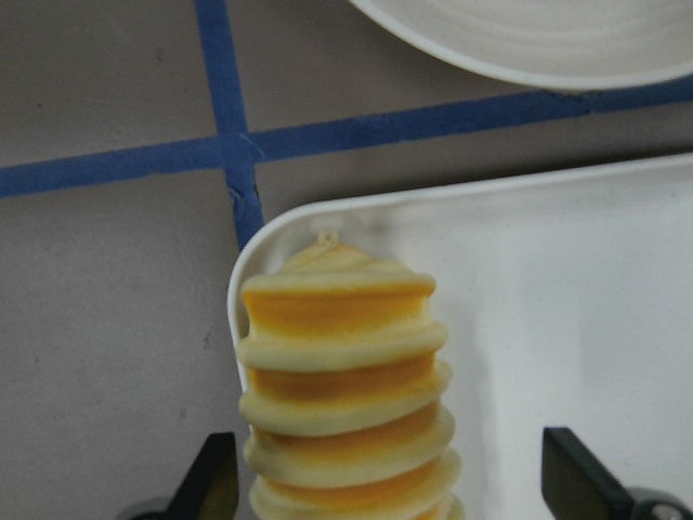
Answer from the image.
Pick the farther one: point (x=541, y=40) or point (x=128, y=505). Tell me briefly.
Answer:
Probably point (x=128, y=505).
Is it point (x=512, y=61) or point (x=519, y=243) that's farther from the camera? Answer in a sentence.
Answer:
It would be point (x=519, y=243).
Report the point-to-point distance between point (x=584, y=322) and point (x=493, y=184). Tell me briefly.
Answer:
Close to 6.1 cm.
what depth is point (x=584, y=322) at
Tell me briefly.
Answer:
About 17.4 cm.
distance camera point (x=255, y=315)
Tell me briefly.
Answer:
Roughly 14.3 cm.
